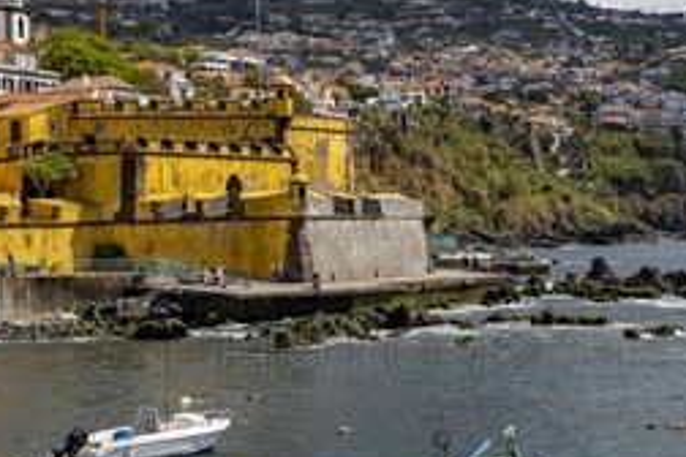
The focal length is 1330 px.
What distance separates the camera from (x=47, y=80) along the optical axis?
265 ft

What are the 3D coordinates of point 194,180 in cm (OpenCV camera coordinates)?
(-668, -216, 6076)

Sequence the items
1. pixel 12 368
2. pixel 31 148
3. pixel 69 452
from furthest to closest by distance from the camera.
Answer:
1. pixel 31 148
2. pixel 12 368
3. pixel 69 452

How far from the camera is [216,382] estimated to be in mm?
38515

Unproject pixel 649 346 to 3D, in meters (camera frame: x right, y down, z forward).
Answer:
(10.81, 4.19, 46.40)

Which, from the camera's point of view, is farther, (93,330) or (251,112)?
(251,112)

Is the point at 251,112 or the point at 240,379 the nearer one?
the point at 240,379

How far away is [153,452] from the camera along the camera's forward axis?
28.5 m

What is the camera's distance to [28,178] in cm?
6018

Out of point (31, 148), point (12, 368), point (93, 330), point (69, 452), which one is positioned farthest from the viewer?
point (31, 148)

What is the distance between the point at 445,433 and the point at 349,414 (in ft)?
22.5

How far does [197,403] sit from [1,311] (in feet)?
63.1

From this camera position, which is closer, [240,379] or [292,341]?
[240,379]

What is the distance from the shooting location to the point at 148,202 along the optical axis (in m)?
58.3

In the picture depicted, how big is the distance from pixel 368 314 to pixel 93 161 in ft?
50.7

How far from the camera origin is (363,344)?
154 ft

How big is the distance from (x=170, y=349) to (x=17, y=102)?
2453 centimetres

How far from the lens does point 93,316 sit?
170 feet

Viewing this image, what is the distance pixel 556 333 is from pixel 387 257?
14036 mm

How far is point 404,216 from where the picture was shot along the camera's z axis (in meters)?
65.6

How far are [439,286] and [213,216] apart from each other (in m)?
11.0

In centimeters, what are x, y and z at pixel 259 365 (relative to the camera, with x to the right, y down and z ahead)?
(-255, 426, 4151)

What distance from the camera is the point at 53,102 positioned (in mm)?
64164
